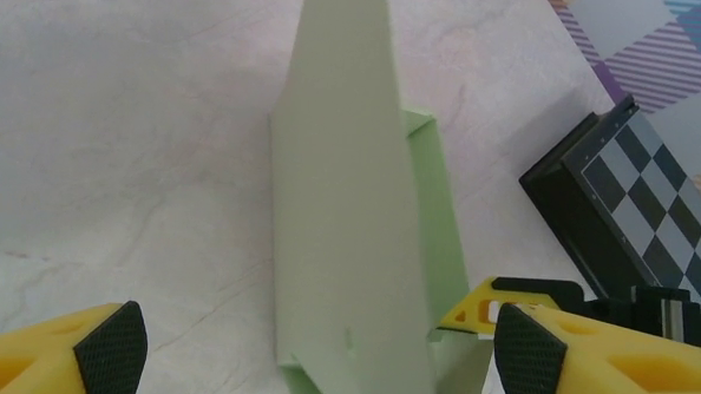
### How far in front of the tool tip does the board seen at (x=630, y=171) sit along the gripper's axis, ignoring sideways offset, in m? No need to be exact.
Roughly 0.29 meters.

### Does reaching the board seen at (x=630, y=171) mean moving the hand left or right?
Right.

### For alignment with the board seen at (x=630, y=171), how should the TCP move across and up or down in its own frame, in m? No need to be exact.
0.28 meters right, then 0.12 meters down.

